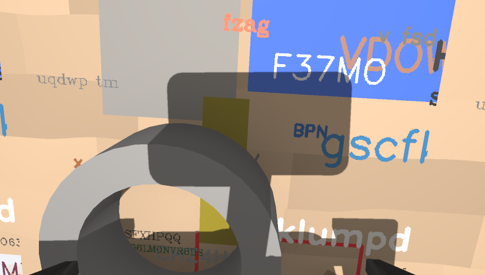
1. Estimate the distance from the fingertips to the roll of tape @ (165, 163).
about 48 mm
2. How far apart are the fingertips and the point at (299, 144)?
about 87 mm
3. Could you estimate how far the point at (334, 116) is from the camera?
about 183 mm
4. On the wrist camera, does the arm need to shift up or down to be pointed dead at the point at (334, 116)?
up
